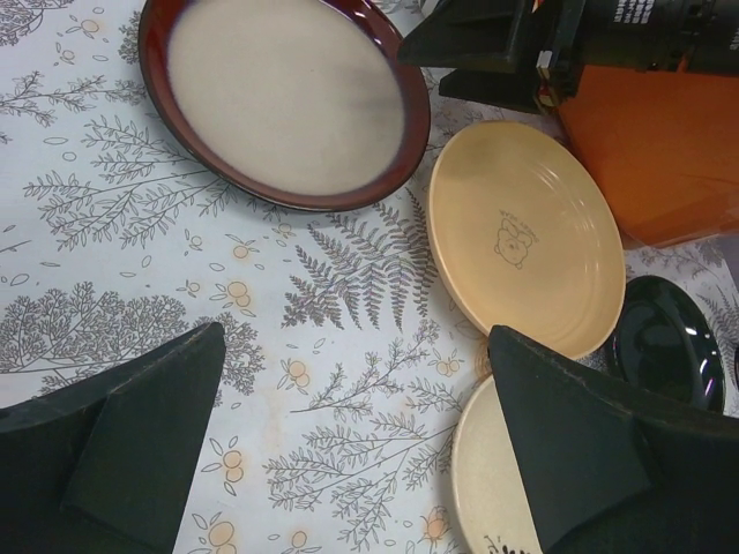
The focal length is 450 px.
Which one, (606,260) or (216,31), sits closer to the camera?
(216,31)

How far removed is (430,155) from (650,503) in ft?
1.068

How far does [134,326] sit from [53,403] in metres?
0.174

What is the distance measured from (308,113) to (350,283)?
0.420 feet

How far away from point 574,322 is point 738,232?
155mm

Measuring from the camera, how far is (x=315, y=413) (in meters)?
0.272

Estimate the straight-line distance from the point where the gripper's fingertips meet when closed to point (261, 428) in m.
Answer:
0.137

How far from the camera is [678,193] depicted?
35.0 cm

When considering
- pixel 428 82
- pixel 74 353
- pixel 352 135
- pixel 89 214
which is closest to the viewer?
pixel 74 353

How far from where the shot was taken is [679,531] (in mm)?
65

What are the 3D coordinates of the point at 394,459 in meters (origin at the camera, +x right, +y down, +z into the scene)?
(0.021, 0.113, 0.284)

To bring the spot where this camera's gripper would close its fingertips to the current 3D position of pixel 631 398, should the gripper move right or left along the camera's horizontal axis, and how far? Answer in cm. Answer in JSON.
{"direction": "right", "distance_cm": 5.4}

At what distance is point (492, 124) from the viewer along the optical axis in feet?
1.191

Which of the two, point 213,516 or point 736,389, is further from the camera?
point 736,389

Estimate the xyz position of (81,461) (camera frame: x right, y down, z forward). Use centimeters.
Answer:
(-4.7, 3.0, 7.5)

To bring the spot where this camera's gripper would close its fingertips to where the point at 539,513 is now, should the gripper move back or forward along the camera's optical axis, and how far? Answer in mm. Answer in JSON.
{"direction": "back", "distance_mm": 39}

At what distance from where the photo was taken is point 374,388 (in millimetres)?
292

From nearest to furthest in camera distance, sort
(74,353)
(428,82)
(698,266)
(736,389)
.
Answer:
(74,353) → (428,82) → (736,389) → (698,266)

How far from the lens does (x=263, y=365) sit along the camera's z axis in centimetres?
26.7

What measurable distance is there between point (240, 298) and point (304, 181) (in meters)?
0.092

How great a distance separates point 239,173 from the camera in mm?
277

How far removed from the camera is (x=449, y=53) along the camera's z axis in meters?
0.265

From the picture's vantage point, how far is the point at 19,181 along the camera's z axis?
238 millimetres

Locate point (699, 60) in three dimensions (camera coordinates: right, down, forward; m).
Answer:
(0.180, -0.117, 0.237)

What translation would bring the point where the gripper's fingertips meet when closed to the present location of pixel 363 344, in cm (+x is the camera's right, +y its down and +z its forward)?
(0.3, 2.3, 14.7)

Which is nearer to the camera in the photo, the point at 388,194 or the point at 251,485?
the point at 251,485

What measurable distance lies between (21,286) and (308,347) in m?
0.155
